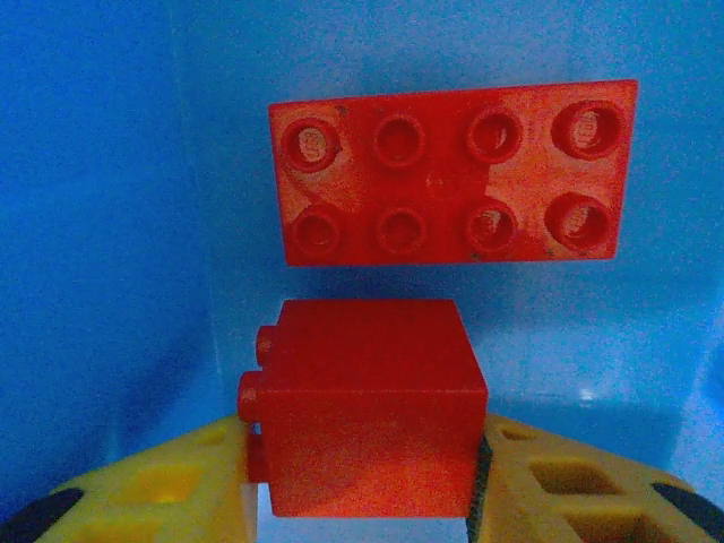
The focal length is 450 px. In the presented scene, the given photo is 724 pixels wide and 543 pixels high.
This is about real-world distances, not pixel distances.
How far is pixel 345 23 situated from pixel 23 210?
0.230ft

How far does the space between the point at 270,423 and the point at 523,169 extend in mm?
63

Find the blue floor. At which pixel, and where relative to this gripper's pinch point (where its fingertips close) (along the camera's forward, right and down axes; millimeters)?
[113,226], offset (-12, -46, -43)

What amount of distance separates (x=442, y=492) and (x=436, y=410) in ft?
0.062

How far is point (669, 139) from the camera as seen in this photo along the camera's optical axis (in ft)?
0.306

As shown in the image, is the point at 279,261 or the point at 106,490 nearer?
the point at 106,490

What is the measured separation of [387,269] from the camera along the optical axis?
11.1 centimetres

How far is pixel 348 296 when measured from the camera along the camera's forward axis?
4.51 inches

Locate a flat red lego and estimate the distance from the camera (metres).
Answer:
(453, 175), 0.081 metres

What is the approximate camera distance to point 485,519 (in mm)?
81

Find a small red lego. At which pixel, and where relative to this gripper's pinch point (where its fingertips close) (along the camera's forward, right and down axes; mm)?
[368, 407], offset (-19, 0, -13)

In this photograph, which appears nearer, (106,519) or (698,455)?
(106,519)

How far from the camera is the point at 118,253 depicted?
0.082 m

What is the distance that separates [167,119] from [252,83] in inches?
0.80

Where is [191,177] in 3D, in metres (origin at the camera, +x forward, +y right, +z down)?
(0.106, -0.040, -0.023)

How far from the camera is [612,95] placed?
74mm

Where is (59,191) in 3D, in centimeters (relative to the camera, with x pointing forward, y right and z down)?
(6.8, -4.6, -1.3)

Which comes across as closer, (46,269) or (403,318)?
(46,269)

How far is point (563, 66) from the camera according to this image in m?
0.091

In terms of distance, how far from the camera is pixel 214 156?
0.345ft
